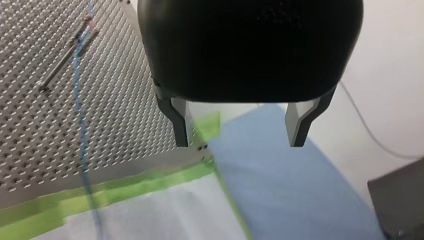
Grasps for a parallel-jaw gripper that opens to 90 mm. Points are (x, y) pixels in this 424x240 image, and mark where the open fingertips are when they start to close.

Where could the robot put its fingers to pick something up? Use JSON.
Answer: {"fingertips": [[76, 18], [89, 54]]}

